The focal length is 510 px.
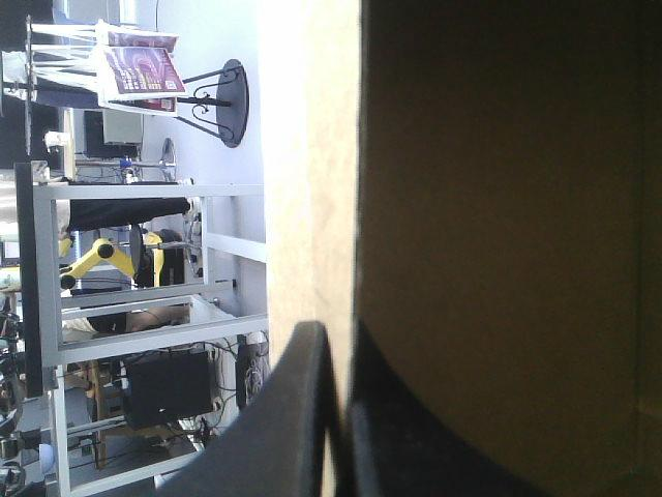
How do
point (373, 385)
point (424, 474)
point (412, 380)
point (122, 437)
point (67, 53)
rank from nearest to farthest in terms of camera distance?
point (424, 474) → point (373, 385) → point (412, 380) → point (67, 53) → point (122, 437)

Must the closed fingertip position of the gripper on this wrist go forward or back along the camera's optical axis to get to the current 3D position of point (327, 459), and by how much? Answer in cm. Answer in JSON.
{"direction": "back", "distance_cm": 2.7}

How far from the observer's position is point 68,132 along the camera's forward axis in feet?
10.288

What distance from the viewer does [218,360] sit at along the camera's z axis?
253.3 cm

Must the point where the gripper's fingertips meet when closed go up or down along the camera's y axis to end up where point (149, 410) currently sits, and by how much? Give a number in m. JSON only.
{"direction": "down", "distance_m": 0.821}

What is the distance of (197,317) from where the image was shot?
109.76 inches

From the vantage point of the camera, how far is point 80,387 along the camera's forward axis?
320.1 cm

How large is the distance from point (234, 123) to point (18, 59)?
0.930 m

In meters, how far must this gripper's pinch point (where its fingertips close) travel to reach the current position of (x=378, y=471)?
0.058

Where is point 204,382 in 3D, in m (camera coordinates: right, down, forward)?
(-0.595, 0.775, 2.495)

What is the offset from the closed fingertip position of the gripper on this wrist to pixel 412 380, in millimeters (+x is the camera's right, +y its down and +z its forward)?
(26, 19, 44)

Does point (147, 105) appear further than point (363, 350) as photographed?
Yes

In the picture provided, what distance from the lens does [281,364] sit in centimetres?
9.4

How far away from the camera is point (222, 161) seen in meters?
2.602

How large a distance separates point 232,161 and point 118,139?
1.668 metres

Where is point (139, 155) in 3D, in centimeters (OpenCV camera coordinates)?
(-142.4, -51.0, 390.1)

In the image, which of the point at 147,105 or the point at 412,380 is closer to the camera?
the point at 412,380

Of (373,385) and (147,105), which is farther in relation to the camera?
(147,105)

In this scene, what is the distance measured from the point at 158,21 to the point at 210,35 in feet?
3.546

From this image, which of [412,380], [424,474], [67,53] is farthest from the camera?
[67,53]

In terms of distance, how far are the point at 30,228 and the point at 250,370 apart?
4.177ft

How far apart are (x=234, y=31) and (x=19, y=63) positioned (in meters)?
0.920

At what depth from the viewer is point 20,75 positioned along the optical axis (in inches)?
86.16

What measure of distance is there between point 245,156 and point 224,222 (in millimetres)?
444

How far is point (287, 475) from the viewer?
6.2cm

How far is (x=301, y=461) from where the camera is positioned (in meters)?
0.066

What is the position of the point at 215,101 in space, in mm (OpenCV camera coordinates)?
(-542, -591, 2503)
